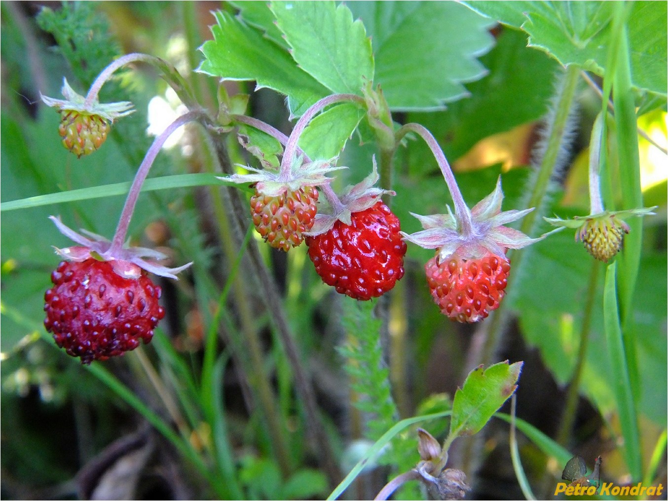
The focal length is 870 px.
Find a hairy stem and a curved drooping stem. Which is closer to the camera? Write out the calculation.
Hairy stem: pixel (534, 201), depth: about 12.2 cm
Curved drooping stem: pixel (143, 178), depth: about 10.0 cm
Depths: 10.0 < 12.2
Answer: curved drooping stem
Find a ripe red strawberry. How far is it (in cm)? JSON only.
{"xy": [103, 296], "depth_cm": 10.1}
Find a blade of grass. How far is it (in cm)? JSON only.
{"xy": [628, 192], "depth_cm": 10.5}
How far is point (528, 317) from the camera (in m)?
0.159
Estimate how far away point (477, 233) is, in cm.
10.0
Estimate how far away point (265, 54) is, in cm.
11.7
